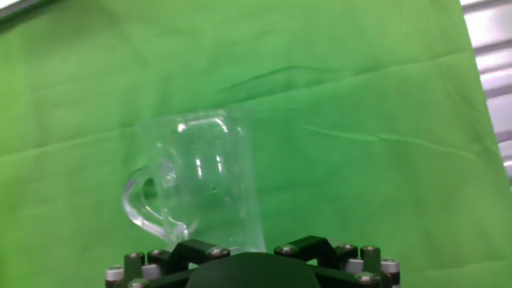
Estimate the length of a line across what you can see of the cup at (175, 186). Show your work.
True size: about 11.3 cm
Edge pixels: (123, 192), (253, 179)
Apparent size = sqrt((253 - 123)^2 + (192 - 179)^2) = 131 px
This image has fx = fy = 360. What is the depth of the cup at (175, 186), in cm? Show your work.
Distance from the camera = focal length * true size / apparent size = 360 * 11.3 / 131 = 31.1 cm
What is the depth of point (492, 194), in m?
0.302
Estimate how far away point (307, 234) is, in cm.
30.9
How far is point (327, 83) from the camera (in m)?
0.314
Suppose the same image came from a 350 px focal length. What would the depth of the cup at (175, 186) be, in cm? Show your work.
Distance from the camera = focal length * true size / apparent size = 350 * 11.3 / 131 = 30.2 cm
